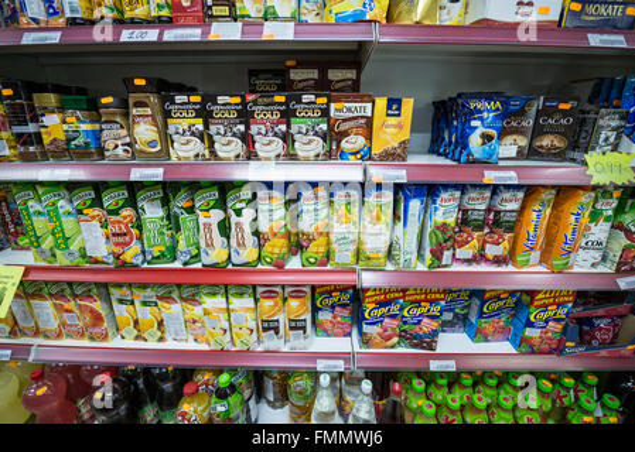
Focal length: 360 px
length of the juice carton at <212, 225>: 9in.
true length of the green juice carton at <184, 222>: 9in.
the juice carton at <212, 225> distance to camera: 39in.
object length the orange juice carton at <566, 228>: 9in.
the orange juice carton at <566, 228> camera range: 39in.
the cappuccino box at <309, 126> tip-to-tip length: 7in.
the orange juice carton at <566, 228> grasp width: 4in.
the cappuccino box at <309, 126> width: 4in.
